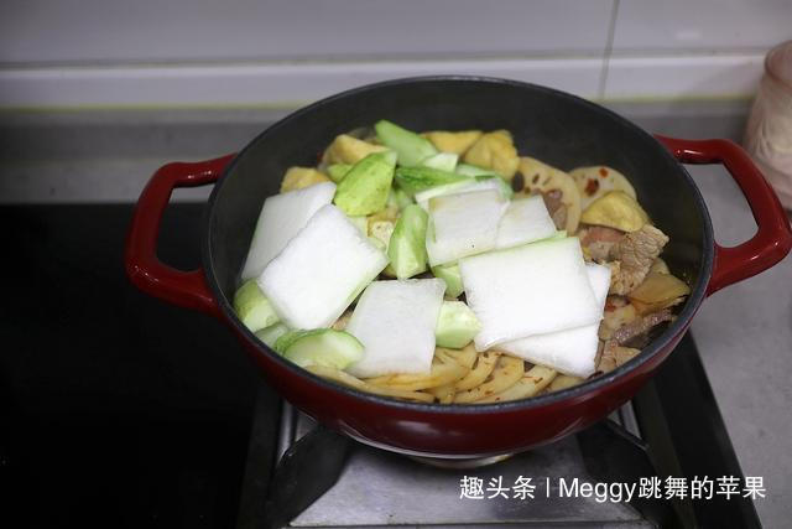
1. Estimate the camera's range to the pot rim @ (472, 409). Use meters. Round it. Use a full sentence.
In this image, the depth of the pot rim @ (472, 409) is roughly 0.56 m.
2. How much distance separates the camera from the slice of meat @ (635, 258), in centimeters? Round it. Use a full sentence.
Seen from the camera, the slice of meat @ (635, 258) lies at a depth of 67 cm.
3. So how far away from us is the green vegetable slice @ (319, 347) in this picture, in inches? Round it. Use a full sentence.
The green vegetable slice @ (319, 347) is at a depth of 24 in.
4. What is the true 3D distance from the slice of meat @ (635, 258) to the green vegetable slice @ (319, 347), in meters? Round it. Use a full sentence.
A straight line from the slice of meat @ (635, 258) to the green vegetable slice @ (319, 347) would be 0.18 m long.
